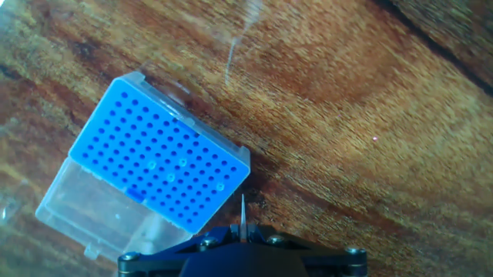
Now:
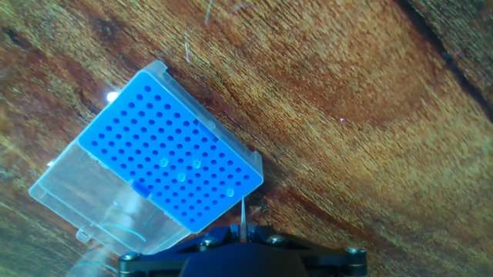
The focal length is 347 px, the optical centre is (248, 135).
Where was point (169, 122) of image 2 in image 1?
[150, 125]
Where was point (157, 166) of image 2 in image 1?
[146, 170]
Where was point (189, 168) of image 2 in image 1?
[177, 167]
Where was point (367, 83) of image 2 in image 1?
[336, 61]
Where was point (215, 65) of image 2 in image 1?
[188, 67]
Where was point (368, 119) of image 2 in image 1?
[345, 97]
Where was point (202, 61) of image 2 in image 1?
[176, 65]
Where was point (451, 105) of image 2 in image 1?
[425, 70]
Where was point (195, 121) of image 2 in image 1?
[174, 119]
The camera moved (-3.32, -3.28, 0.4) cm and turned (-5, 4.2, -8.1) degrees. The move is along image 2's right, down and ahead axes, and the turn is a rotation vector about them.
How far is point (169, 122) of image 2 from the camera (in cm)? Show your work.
In image 1: (150, 125)
Lens distortion: small
With the camera's turn undone = (150, 125) rotated by (5, -4.2, 8.1) degrees = (126, 78)
Shift in y = 78 - 122 = -44 px
Pixels from centre = 78 - 135 = -57 px
Depth = (focal length * move down - pixels from centre * move ahead) / shift = (347 * (-3.28) - (-57) * 0.4) / (-44) = (-1138.16 - (-22.8)) / (-44) = -1115.36 / (-44) = 25.3 cm
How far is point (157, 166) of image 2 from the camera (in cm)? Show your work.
In image 1: (146, 170)
Lens distortion: small
With the camera's turn undone = (146, 170) rotated by (5, -4.2, 8.1) degrees = (116, 123)
Shift in y = 123 - 166 = -43 px
Pixels from centre = 123 - 135 = -12 px
Depth = (focal length * move down - pixels from centre * move ahead) / shift = (347 * (-3.28) - (-12) * 0.4) / (-43) = (-1138.16 - (-4.8)) / (-43) = -1133.36 / (-43) = 26.4 cm
